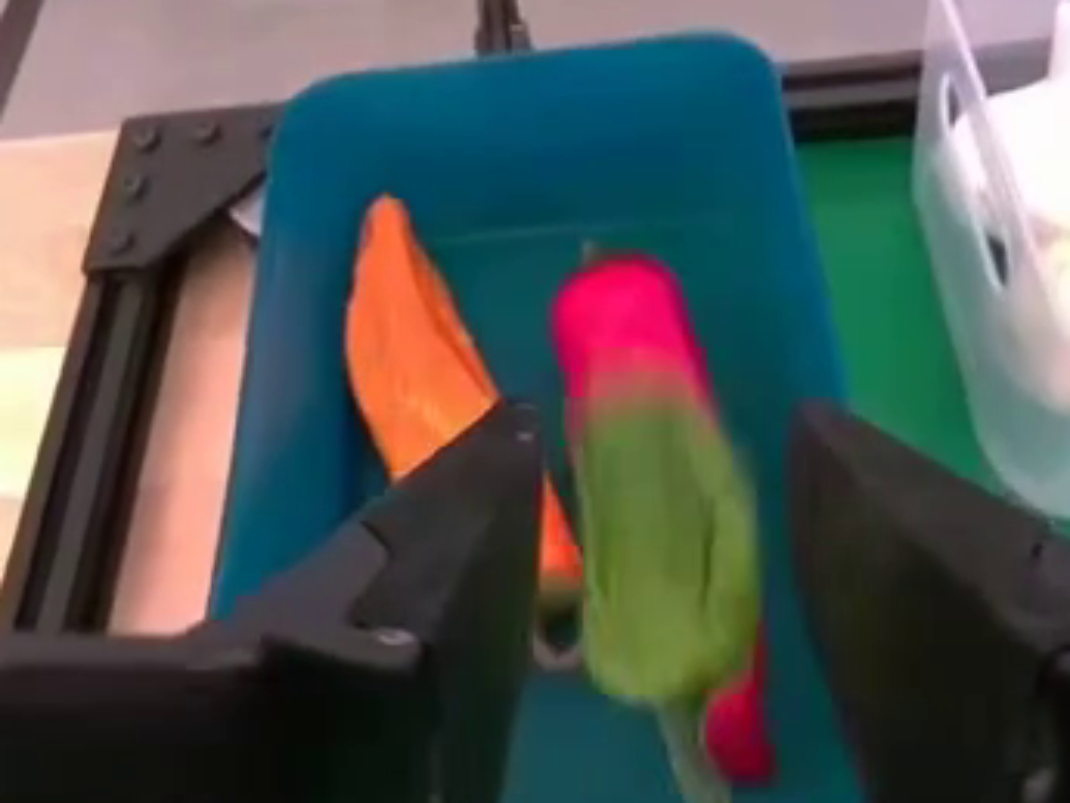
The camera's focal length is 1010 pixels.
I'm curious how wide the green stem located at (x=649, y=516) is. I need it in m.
0.033 m.
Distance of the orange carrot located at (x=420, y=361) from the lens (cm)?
25.5 cm.
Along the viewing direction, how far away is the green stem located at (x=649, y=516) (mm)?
201 mm.
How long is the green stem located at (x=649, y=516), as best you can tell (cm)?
6.2 cm.
